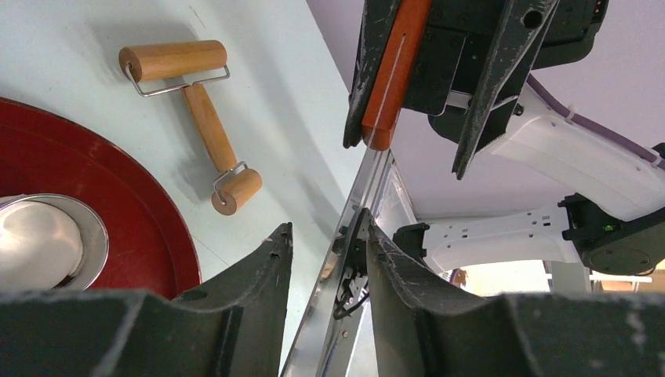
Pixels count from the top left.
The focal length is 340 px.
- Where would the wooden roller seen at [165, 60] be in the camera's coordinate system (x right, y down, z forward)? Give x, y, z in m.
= (-0.152, -0.114, 0.300)
